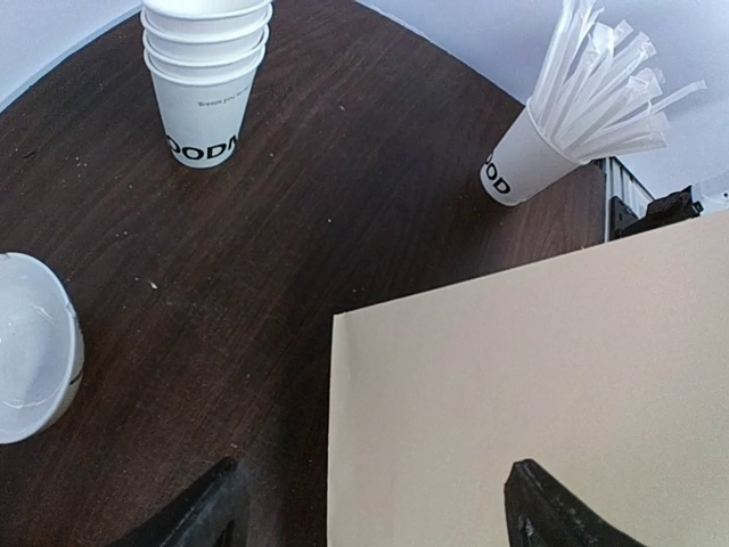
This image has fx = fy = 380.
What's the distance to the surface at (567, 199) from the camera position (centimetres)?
47.4 centimetres
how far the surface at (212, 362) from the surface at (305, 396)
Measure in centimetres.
7.2 centimetres
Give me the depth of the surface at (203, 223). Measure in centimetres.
28.8 centimetres
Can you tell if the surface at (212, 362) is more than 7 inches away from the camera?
yes
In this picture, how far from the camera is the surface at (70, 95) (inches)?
10.9 inches
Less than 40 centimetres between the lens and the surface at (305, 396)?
yes
